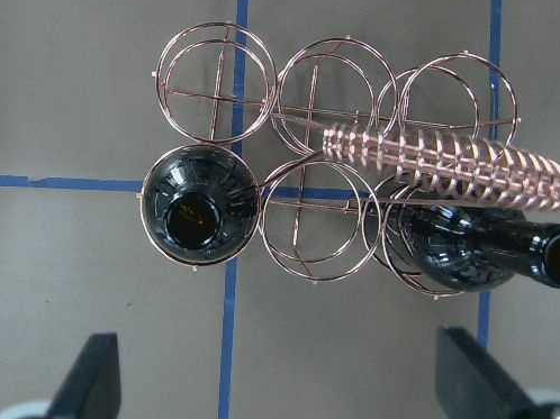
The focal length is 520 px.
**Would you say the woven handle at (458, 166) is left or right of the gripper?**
Right

